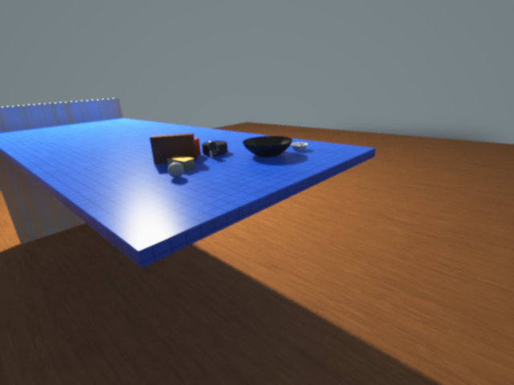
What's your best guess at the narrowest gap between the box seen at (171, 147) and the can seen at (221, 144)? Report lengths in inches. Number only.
1.8
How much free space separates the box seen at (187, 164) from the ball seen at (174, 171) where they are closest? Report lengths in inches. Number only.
1.2
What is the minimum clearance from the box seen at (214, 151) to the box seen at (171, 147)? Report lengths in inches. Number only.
1.7
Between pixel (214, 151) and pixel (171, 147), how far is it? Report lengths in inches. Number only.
5.1
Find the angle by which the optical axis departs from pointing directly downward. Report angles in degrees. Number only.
69
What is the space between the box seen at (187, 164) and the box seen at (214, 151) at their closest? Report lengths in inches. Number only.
4.3
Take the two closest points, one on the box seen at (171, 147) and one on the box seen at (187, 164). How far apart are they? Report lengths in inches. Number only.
1.2
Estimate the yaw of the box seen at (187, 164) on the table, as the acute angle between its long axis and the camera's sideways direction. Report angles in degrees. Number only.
36
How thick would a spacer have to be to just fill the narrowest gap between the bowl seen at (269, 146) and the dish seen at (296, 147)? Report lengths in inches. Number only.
0.8
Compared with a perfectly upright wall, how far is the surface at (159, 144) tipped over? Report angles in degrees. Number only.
0
